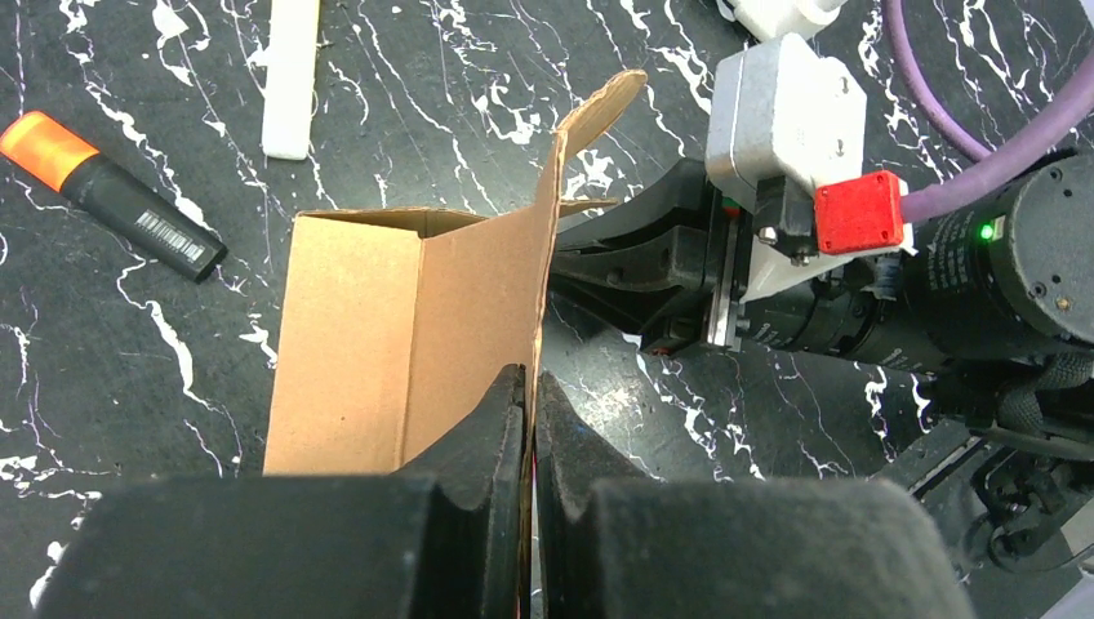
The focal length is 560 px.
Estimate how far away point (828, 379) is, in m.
0.384
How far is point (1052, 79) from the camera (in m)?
0.470
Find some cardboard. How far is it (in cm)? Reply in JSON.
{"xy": [416, 290], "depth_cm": 21.9}
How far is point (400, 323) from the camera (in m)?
0.217
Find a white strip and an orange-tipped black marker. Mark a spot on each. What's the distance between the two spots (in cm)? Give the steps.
White strip: at (283, 138), depth: about 29.7 cm
Orange-tipped black marker: at (43, 147), depth: about 26.3 cm
Difference across the image: about 10.1 cm
Depth difference = 29.7 - 26.3 = 3.4 cm
Total distance = sqrt(difference across the image^2 + depth difference^2) = sqrt(10.1^2 + 3.4^2) = 10.7 cm
